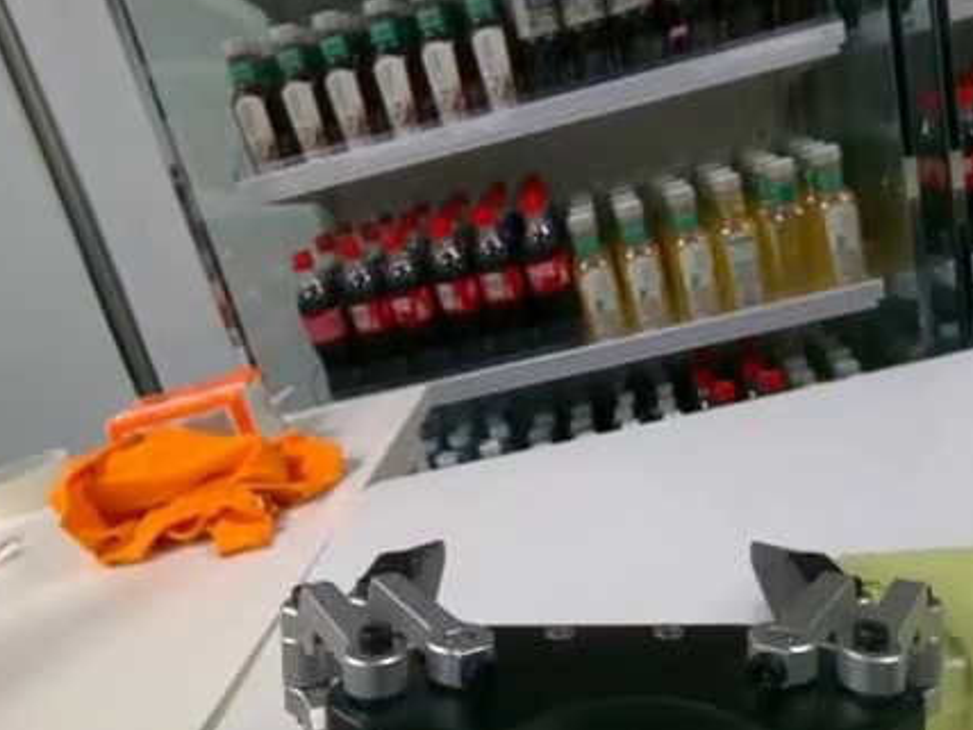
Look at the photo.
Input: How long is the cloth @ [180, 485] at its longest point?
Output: 24.0 cm.
